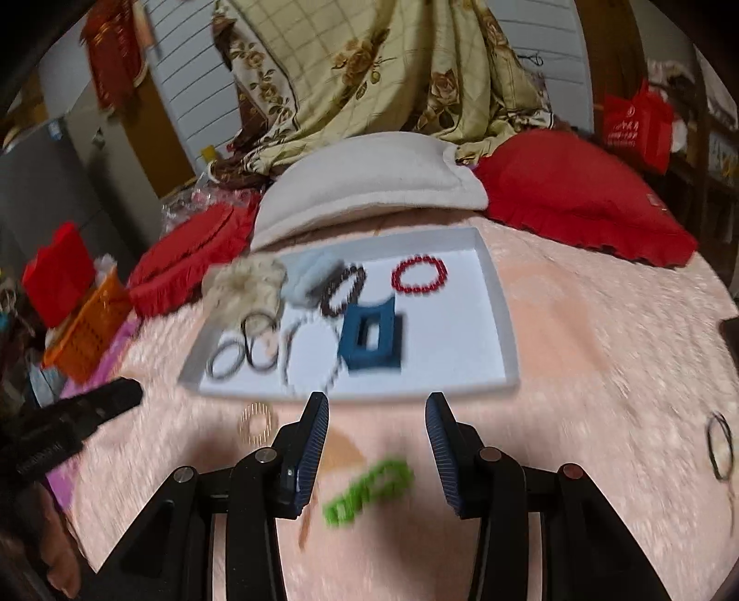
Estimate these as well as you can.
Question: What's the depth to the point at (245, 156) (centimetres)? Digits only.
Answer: 80.6

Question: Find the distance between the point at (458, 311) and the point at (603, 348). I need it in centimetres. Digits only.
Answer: 14.9

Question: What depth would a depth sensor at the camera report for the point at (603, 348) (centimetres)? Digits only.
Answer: 19.4

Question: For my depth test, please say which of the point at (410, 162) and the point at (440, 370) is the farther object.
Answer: point at (410, 162)

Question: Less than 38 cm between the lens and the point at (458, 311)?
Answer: yes

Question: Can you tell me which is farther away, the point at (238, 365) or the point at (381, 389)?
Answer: point at (238, 365)

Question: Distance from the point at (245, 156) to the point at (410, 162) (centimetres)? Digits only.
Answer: 77.0

